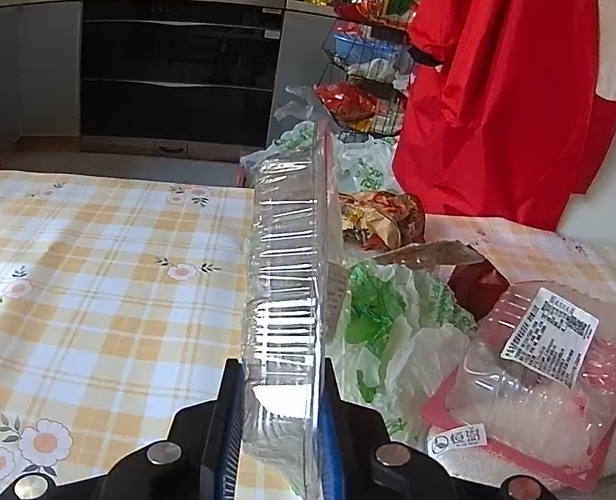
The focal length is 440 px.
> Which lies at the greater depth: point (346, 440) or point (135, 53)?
Point (135, 53).
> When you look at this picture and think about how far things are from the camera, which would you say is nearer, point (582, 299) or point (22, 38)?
Point (582, 299).
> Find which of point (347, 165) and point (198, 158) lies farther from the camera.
Point (198, 158).
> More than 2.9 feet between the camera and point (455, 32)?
No.
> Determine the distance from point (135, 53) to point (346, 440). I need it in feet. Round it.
Approx. 7 feet.
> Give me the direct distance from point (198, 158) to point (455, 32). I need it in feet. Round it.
Approx. 5 feet.
